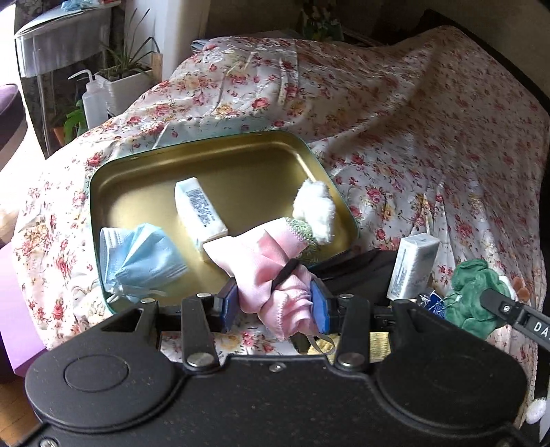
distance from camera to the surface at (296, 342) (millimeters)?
240 mm
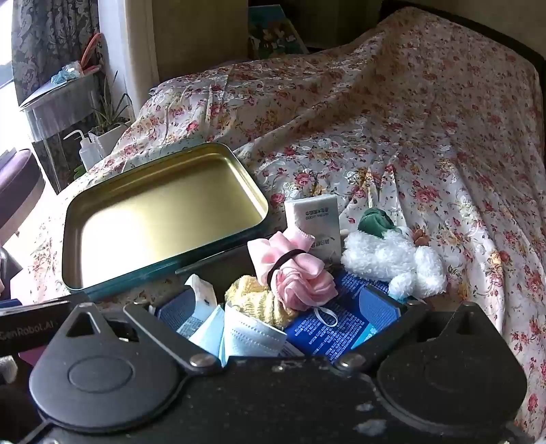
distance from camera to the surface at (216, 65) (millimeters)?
644 mm
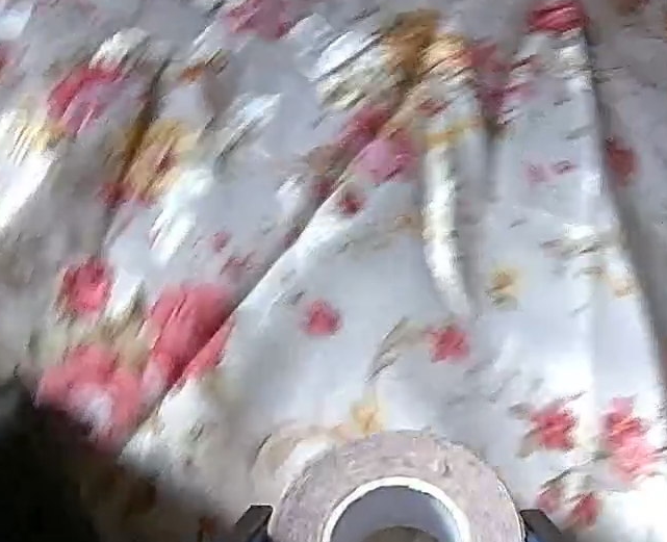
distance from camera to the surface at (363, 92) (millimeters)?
231 mm
